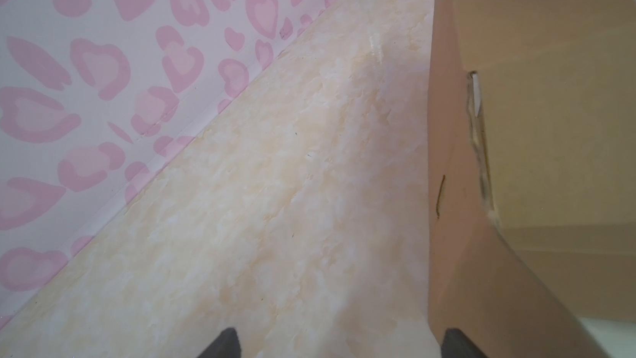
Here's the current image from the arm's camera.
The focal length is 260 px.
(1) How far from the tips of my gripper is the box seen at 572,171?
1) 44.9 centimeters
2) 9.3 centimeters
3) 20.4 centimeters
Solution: 2)
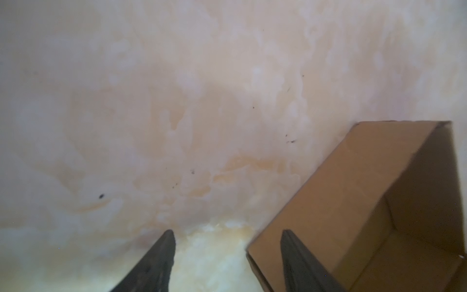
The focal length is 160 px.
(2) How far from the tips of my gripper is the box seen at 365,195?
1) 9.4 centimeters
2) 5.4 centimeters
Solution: 1)
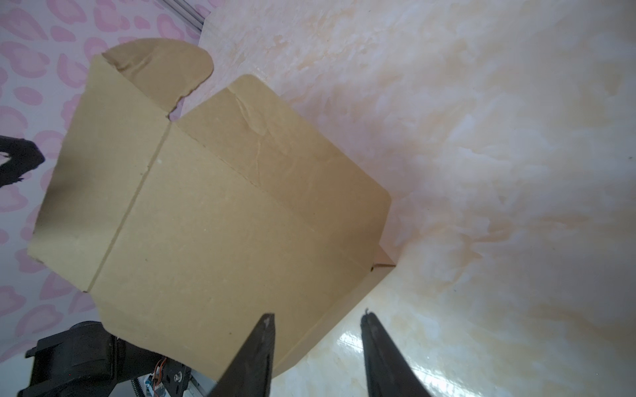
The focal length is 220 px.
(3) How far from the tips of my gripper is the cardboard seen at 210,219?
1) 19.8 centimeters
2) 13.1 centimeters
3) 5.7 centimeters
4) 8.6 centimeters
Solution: 4)
